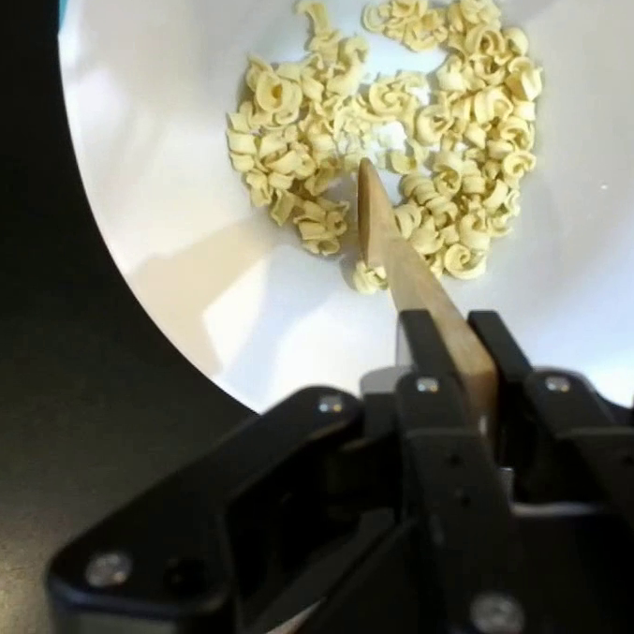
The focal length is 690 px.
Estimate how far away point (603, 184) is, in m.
0.334
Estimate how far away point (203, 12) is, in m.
0.319
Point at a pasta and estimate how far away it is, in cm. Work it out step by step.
Location: (478, 146)
Opposite edges: (239, 94), (534, 144)
Span in pixels = sqrt((534 - 239)^2 + (144 - 94)^2) = 299 px
True span: about 16.2 cm
Depth = focal length * true span / span in pixels = 690 * 16.2 / 299 = 37.4 cm
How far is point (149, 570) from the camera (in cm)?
8.4
